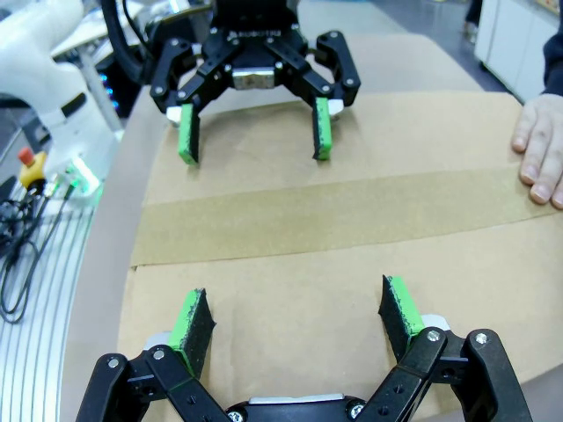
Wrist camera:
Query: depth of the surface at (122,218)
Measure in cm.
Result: approximately 34.7 cm
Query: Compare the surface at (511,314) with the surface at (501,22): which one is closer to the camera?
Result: the surface at (511,314)
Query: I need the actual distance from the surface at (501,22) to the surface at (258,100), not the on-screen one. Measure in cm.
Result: approximately 239.4 cm
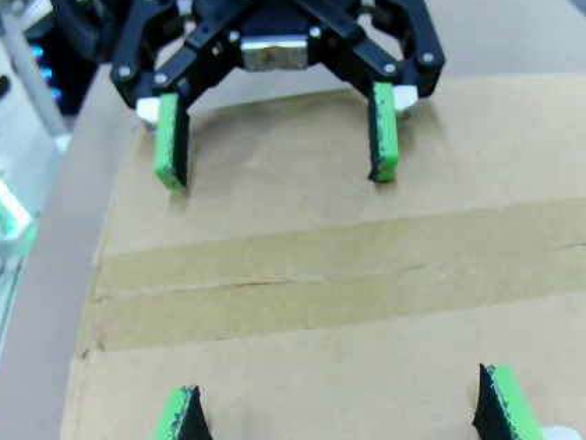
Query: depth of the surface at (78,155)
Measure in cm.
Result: approximately 45.3 cm
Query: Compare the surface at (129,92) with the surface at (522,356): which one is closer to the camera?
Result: the surface at (522,356)
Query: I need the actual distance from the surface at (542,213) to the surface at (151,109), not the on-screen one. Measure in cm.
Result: approximately 17.7 cm
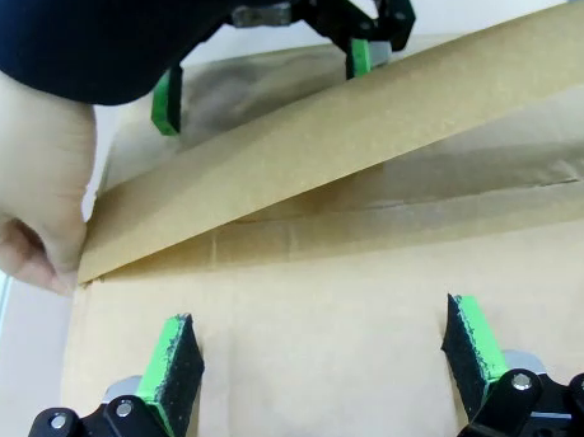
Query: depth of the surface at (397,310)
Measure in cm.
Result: approximately 16.1 cm
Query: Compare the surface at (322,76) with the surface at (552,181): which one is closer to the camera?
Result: the surface at (552,181)
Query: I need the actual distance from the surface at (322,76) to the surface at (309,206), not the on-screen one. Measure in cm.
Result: approximately 10.0 cm
